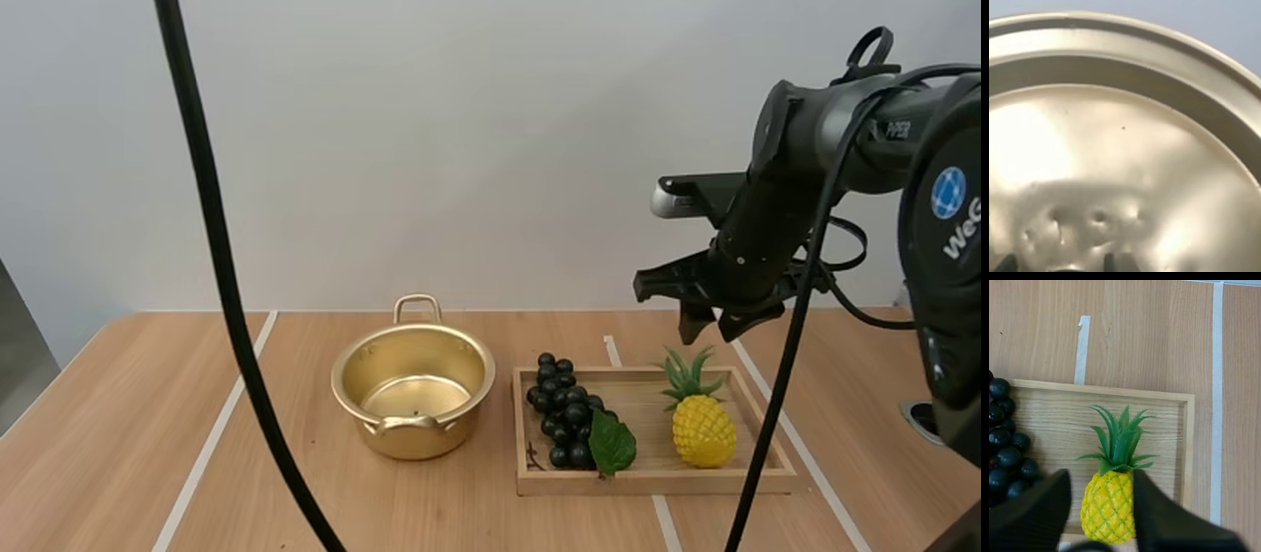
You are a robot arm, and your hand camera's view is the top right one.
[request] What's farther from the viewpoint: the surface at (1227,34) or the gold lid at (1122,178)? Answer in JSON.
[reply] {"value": "surface at (1227,34)"}
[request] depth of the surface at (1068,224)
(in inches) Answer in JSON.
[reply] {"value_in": 5.7}
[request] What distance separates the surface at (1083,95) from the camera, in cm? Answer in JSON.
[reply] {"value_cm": 15.4}
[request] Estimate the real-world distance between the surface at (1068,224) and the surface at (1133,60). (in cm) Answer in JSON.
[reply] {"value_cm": 5.3}
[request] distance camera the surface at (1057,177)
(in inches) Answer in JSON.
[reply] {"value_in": 5.8}
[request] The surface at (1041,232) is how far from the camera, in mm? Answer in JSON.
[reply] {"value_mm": 144}
